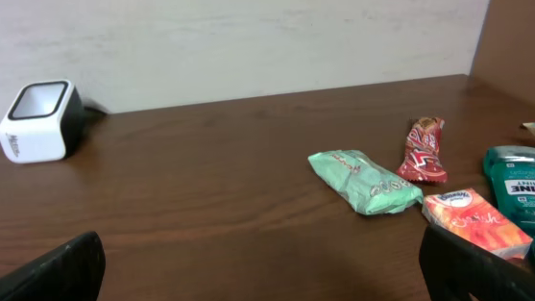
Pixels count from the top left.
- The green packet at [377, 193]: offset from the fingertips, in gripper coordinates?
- 12.0 centimetres right, 10.3 centimetres down, 19.2 centimetres forward
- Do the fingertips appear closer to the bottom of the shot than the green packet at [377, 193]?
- yes
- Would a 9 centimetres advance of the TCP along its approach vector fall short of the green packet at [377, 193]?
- yes
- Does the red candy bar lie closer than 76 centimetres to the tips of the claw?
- yes
